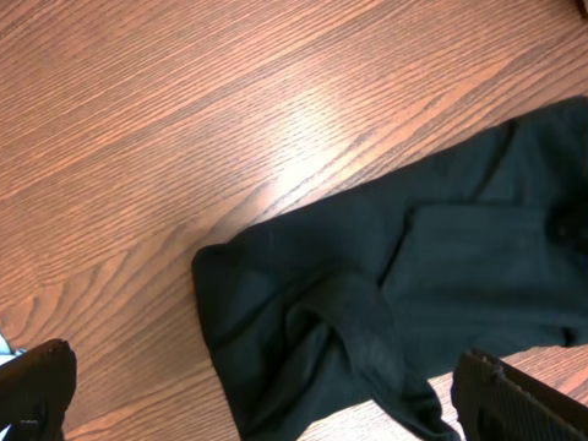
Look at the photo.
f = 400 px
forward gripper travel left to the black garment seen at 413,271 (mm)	224
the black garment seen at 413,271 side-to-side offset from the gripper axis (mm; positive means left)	-129
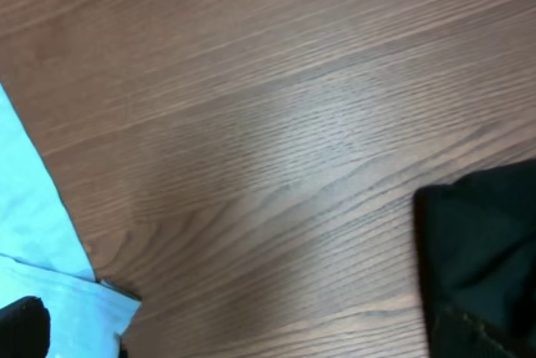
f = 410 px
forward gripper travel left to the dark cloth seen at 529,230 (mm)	217
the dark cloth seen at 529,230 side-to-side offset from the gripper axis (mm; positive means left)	-243
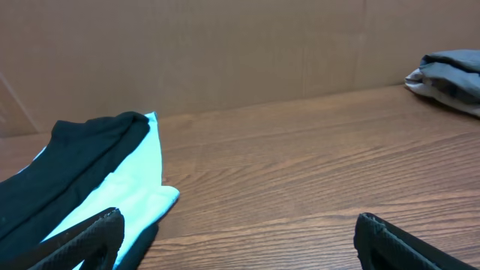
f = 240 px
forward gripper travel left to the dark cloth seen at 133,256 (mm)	111
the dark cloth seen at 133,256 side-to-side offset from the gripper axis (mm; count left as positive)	119
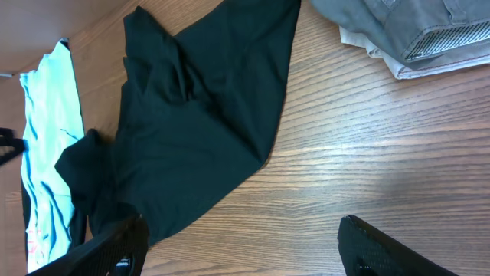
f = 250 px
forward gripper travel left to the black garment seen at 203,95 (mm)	330
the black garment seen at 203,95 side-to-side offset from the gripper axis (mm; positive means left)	68
